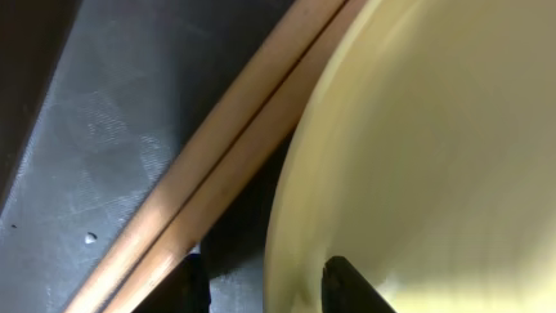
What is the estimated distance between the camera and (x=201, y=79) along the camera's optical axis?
0.278 ft

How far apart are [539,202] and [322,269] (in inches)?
1.94

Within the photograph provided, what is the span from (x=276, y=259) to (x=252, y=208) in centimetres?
1.2

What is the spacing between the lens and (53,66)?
0.08m

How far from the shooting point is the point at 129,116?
0.288ft

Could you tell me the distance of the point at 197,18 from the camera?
0.08 metres

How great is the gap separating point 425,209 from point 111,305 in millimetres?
78

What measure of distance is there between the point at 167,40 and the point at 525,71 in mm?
72

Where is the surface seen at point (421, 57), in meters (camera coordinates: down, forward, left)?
(-0.020, 0.082, -0.028)

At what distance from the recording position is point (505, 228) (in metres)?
0.09

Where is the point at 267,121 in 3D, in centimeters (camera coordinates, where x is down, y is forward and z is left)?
(-0.7, 8.7, 0.2)

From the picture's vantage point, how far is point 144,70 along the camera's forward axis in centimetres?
8.4

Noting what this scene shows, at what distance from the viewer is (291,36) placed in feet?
0.27

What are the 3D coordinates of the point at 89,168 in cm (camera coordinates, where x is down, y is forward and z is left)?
(0.3, 9.2, 4.2)

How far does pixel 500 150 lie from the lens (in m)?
0.09

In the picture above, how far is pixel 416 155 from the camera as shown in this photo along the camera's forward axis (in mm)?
89

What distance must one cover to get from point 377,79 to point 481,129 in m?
0.02

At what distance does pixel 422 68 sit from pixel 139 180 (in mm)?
65
